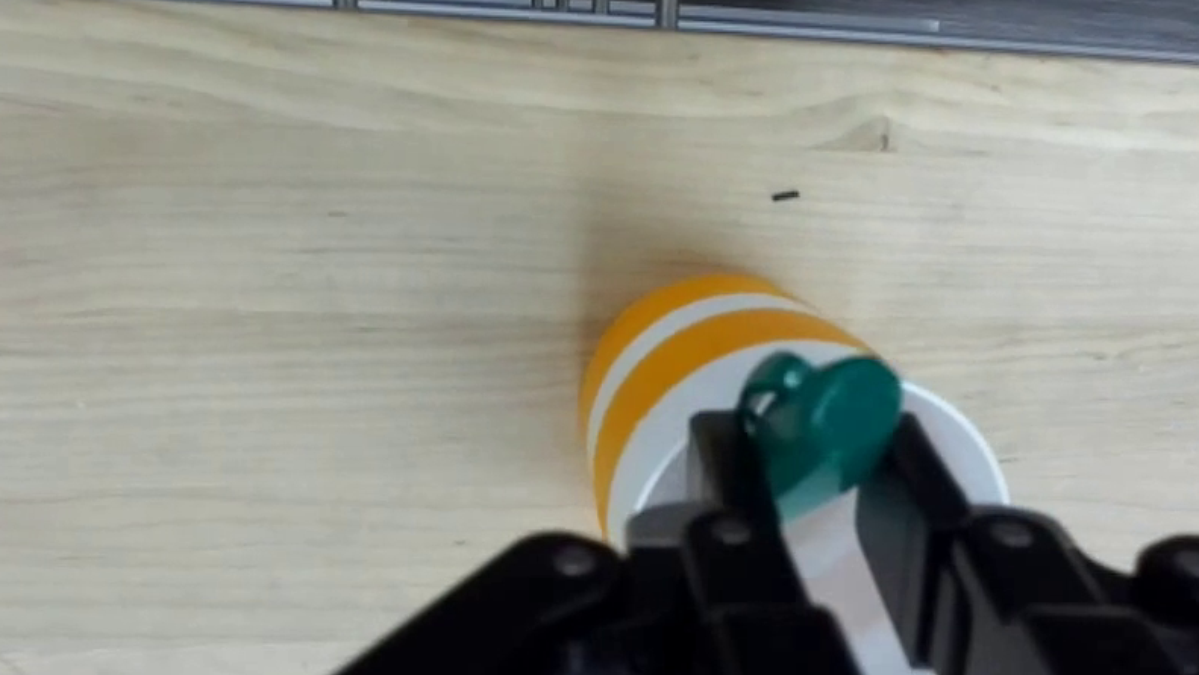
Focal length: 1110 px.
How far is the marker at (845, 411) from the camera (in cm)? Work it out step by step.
Real size ≈ 2.1 cm
Edge pixels: (759, 446), (901, 390)
Size in the image = √((901 − 759)² + (446 − 390)²) = 153 px
Depth = focal length × real size / size in the image = 1110 × 2.1 / 153 = 15.2 cm
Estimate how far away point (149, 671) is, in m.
0.274
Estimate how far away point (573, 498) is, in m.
0.278
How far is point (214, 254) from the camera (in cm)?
24.4
